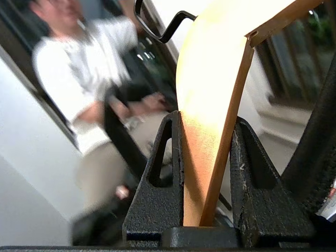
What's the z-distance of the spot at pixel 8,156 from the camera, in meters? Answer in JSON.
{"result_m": 1.22}
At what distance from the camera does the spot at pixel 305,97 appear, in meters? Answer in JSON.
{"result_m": 1.21}
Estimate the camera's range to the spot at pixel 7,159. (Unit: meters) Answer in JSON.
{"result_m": 1.22}
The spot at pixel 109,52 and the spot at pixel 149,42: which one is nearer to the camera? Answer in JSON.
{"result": "spot at pixel 109,52"}
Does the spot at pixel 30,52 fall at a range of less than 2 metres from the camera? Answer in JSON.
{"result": true}
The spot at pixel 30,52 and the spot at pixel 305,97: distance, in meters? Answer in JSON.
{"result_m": 1.51}
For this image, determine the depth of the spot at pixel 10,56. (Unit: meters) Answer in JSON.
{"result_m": 1.20}
